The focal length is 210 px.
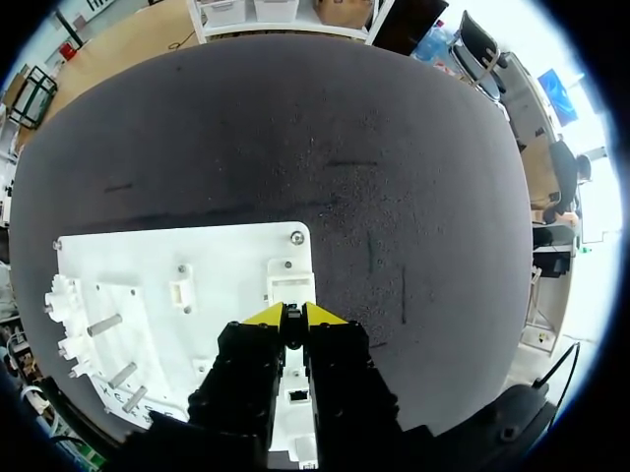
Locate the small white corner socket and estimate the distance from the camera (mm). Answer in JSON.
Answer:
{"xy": [290, 286], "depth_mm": 124}

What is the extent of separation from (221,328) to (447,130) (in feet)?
1.02

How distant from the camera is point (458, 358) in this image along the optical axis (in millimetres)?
176

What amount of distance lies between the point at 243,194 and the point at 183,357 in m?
0.15

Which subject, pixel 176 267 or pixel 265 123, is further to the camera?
pixel 265 123

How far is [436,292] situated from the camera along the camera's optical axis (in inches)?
6.80

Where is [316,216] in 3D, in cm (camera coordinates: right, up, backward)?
(1.0, 1.0, -15.9)

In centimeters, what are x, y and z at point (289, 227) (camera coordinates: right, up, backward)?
(-1.0, 0.2, -14.7)

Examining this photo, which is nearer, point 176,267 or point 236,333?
point 236,333

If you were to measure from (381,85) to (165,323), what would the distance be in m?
0.31

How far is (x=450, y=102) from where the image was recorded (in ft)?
0.63

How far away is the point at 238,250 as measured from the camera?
0.14 metres

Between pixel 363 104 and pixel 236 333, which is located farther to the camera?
pixel 363 104

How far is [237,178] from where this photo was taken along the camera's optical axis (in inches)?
5.99

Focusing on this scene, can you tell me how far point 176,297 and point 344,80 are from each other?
0.24 metres

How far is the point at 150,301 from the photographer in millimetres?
129

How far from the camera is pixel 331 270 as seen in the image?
15.9 cm

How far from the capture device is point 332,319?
0.301 feet
